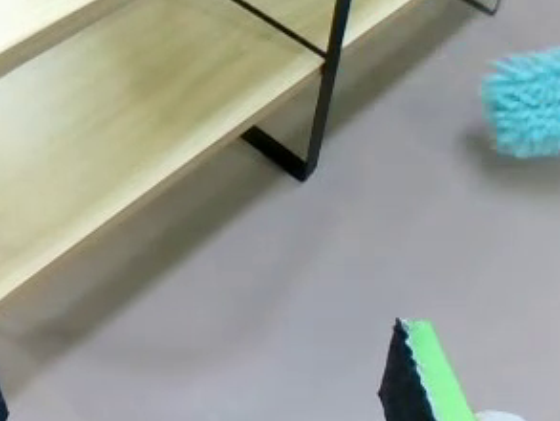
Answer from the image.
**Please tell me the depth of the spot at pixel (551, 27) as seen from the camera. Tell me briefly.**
Relative to the camera, the spot at pixel (551, 27) sits at a depth of 91 centimeters.

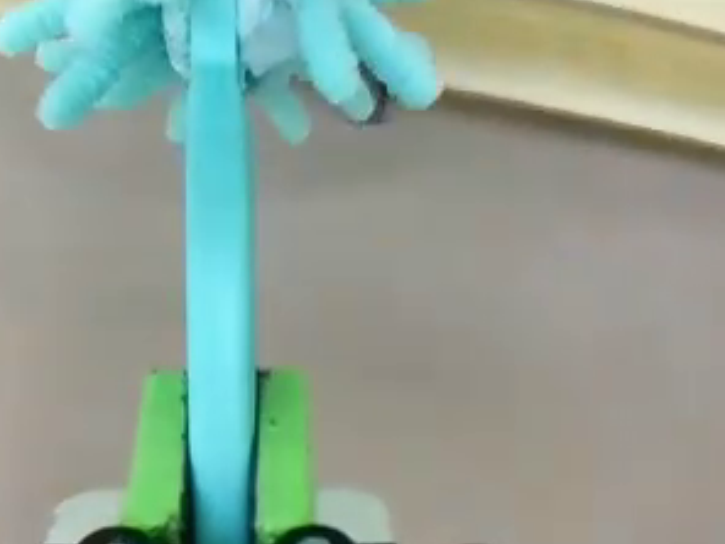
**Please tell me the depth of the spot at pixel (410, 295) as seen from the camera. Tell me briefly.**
Relative to the camera, the spot at pixel (410, 295) sits at a depth of 61 centimeters.

